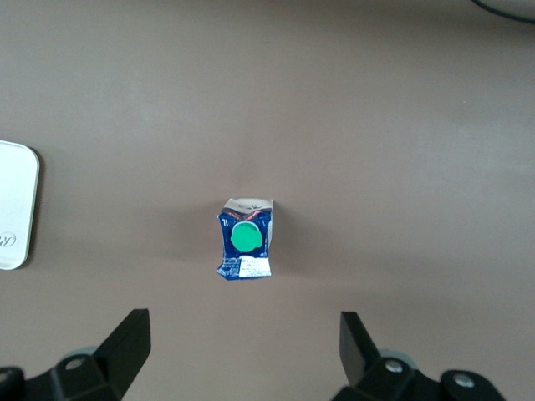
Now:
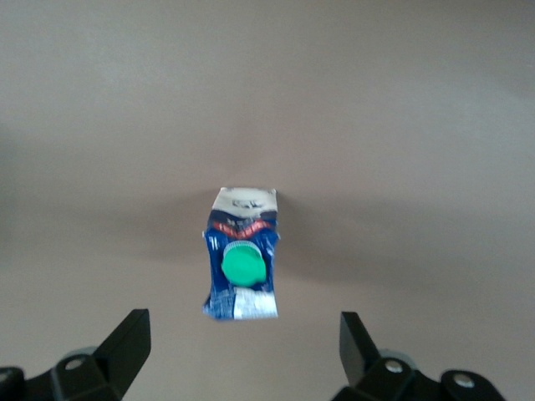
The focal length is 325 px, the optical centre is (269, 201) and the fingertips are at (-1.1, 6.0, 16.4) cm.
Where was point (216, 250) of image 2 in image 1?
[226, 226]
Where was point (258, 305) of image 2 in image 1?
[257, 268]
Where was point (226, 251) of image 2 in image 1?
[233, 227]
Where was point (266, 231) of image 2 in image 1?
[262, 215]
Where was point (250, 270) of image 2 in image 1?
[251, 240]
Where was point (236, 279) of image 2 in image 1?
[241, 248]
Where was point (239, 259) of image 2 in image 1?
[243, 233]
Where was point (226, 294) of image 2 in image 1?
[234, 260]
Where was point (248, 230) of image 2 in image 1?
[250, 216]
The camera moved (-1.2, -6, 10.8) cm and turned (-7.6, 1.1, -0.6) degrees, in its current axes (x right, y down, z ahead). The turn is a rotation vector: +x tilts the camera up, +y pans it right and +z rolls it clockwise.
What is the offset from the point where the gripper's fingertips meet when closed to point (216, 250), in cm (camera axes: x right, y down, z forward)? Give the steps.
Match in image 1: (226, 226)
Lens distortion: small
Corrected for the turn = (226, 226) rotated by (7.6, -1.1, 0.6) degrees = (220, 182)
Shift in y = 182 - 250 = -68 px
Pixels from centre = 182 - 201 = -19 px
Depth = (focal length × move down - pixels from centre × move ahead) / shift = (325 × (-6) - (-19) × 10.8) / (-68) = (-1950 - (-205.2)) / (-68) = -1744.8 / (-68) = 25.7 cm
Right of the camera = (x - centre x) × depth / focal length = (216 - 269) × 25.7 / 325 = -4.2 cm
Down from the camera = (y - centre y) × depth / focal length = (250 - 201) × 25.7 / 325 = 3.9 cm
From the fingertips = (right, down, depth) - fingertips = (-4.2, 3.9, 25.7) - (-1.1, 6.0, 16.4) = (-3.1, -2.1, 9.3) cm
Between the fingers? no
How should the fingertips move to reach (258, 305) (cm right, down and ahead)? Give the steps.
Match in image 1: (257, 268)
Lens distortion: small
Corrected for the turn = (257, 268) rotated by (7.6, -1.1, 0.6) degrees = (251, 224)
Shift in y = 224 - 305 = -81 px
Pixels from centre = 224 - 201 = 23 px
Depth = (focal length × move down - pixels from centre × move ahead) / shift = (325 × (-6) - 23 × 10.8) / (-81) = (-1950 - 248.4) / (-81) = -2198.4 / (-81) = 27.1 cm
Right of the camera = (x - centre x) × depth / focal length = (258 - 269) × 27.1 / 325 = -0.9 cm
Down from the camera = (y - centre y) × depth / focal length = (305 - 201) × 27.1 / 325 = 8.7 cm
From the fingertips = (right, down, depth) - fingertips = (-0.9, 8.7, 27.1) - (-1.1, 6.0, 16.4) = (0.2, 2.7, 10.7) cm
Between the fingers? no
